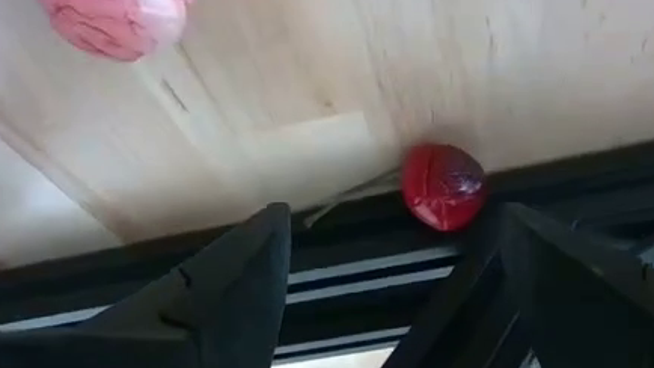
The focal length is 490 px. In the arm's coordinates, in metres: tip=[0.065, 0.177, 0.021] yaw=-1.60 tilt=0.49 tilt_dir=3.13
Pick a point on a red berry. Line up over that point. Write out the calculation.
Red berry: pixel (442, 174)
Spot straight below the gripper: (400, 126)
Gap right in the image: about 0.010 m
Gap up in the image: about -0.008 m
Image right, in the arm's axes = (cos(yaw), sin(yaw)) = (cos(-1.60), sin(-1.60)) = (-0.029, -1.000)
Image up, in the arm's axes = (-sin(yaw), cos(yaw)) = (1.000, -0.029)
Move = gap right * image right + gap up * image up = 0.010 * (-0.029, -1.000) + (-0.008) * (1.000, -0.029) = (-0.008, -0.010) m
Goal = tip + move = (0.065, 0.177) + (-0.008, -0.010) = (0.057, 0.167) m
Distance to move = sqrt((-0.008)^2 + (-0.010)^2) = 0.013 m
Lined up before the move (within 0.02 m)? 0.013 < 0.02, so yes
